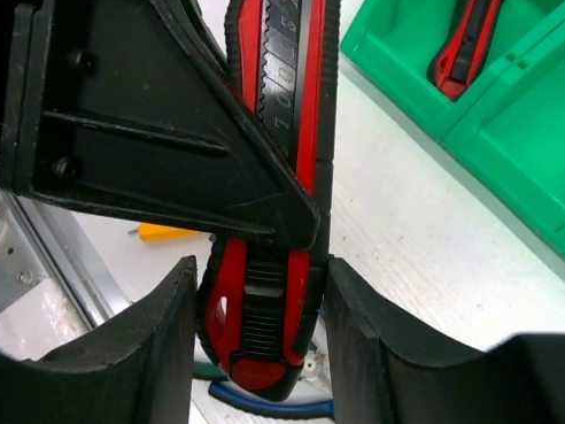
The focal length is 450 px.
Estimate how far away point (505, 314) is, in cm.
33.8
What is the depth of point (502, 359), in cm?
4.1
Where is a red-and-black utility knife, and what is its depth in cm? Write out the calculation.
Pixel: (458, 62)
Edges: (455, 12), (494, 28)
Span in pixels = √((494 - 455)² + (28 - 12)²) = 42 px
Actual span ≈ 3.4 cm
Depth = focal length · actual span / span in pixels = 450 · 3.4 / 42 = 36.4 cm
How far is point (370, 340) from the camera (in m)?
0.080
